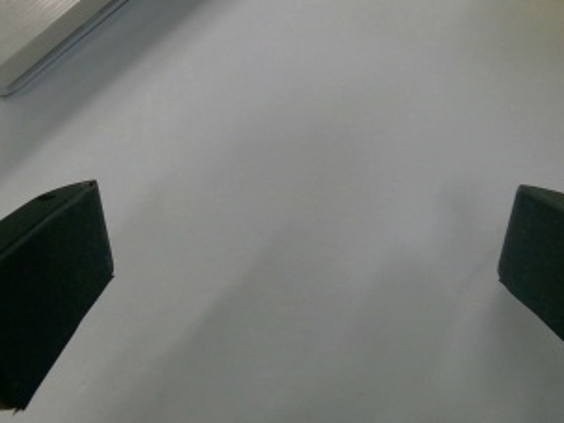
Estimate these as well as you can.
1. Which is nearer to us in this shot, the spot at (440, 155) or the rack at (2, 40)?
spot at (440, 155)
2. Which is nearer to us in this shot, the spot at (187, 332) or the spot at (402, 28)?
spot at (187, 332)
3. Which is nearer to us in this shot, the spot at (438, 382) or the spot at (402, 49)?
spot at (438, 382)
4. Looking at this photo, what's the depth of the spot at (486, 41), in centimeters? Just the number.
15.0
